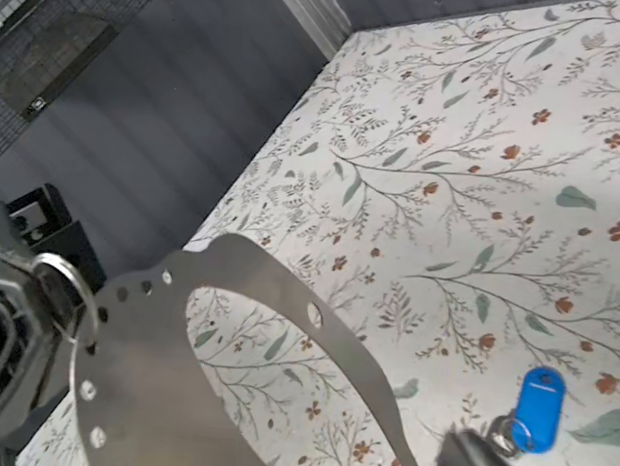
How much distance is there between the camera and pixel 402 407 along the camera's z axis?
0.456 metres

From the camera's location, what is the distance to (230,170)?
2.972 feet

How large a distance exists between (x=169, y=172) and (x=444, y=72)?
40.0 cm

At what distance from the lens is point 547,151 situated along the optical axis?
515mm

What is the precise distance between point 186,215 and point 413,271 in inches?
17.31

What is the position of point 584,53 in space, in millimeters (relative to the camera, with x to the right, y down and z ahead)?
(239, -153, 559)

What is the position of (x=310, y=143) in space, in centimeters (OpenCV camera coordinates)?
(-0.5, -10.9, 76.7)

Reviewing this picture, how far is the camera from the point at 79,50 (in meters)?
0.620

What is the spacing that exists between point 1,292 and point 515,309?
367 millimetres

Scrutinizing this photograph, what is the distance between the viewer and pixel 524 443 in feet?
1.274

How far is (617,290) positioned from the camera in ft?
1.355

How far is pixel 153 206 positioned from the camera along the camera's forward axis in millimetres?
844

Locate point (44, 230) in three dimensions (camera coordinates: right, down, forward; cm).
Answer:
(-11.1, -0.1, 23.8)

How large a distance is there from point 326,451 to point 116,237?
467 millimetres

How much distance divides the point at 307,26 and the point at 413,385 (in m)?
0.628

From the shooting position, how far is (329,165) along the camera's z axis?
70.9cm

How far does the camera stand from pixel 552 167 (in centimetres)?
50.3

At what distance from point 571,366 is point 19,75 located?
0.605 metres
